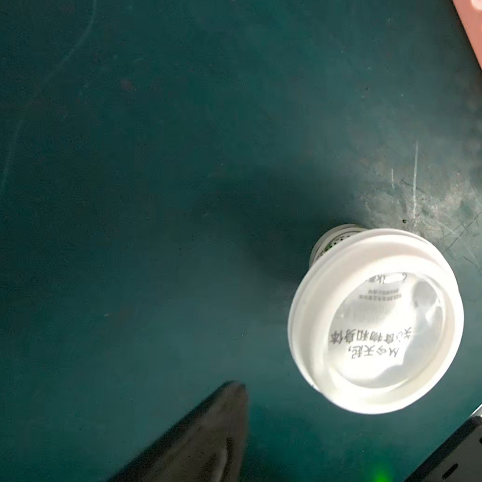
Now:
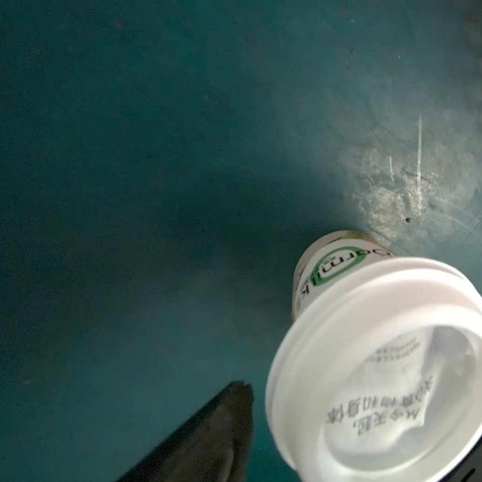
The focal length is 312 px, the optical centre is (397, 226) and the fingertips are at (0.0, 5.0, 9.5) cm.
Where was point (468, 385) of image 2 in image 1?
[437, 334]
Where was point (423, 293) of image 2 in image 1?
[404, 249]
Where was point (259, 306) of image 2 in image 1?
[282, 278]
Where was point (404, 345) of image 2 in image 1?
[389, 291]
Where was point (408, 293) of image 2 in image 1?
[394, 247]
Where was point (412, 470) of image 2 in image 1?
[391, 394]
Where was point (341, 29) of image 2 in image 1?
[361, 73]
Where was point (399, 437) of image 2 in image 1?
[383, 371]
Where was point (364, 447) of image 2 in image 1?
[357, 372]
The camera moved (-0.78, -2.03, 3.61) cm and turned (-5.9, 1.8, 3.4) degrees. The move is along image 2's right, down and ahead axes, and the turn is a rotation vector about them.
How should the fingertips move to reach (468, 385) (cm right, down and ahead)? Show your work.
Match in image 1: (437, 334)
Lens distortion: small
Without the rotation = (437, 334) rotated by (5.9, -1.8, -3.4) degrees = (431, 297)
Parallax in y = 297 - 385 = -88 px
Pixels from centre = 297 - 226 = 71 px
Depth = (focal length · move down - pixels from centre · move ahead) / parallax = (312 · (-2.03) - 71 · 3.61) / (-88) = (-633.36 - 256.31) / (-88) = -889.67 / (-88) = 10.1 cm
Right of the camera ≈ 2.3 cm
Down from the camera ≈ 4.8 cm
From the fingertips = (right, down, depth) - fingertips = (2.3, 4.8, 10.1) - (0.0, 5.0, 9.5) = (2.3, -0.2, 0.6) cm
Between the fingers? maybe
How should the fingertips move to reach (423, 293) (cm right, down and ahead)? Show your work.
Match in image 1: (404, 249)
Lens distortion: small
Without the rotation = (404, 249) rotated by (5.9, -1.8, -3.4) degrees = (395, 217)
Parallax in y = 217 - 293 = -76 px
Pixels from centre = 217 - 226 = -9 px
Depth = (focal length · move down - pixels from centre · move ahead) / parallax = (312 · (-2.03) - (-9) · 3.61) / (-76) = (-633.36 - (-32.49)) / (-76) = -600.87 / (-76) = 7.9 cm
Right of the camera = (x - centre x) · depth / focal length = (423 - 397) · 7.9 / 312 = 0.7 cm
Down from the camera = (y - centre y) · depth / focal length = (293 - 226) · 7.9 / 312 = 1.7 cm
From the fingertips = (right, down, depth) - fingertips = (0.7, 1.7, 7.9) - (0.0, 5.0, 9.5) = (0.7, -3.3, -1.6) cm
Between the fingers? no
